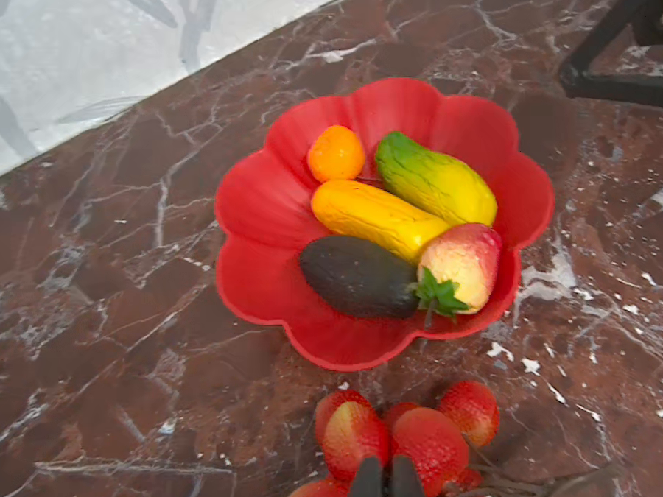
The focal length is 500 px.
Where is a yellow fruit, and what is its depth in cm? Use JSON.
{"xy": [337, 154], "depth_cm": 42.0}
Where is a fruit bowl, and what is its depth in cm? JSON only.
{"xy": [267, 221], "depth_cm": 41.0}
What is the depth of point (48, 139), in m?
0.57
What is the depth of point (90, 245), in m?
0.45
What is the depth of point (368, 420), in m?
0.26
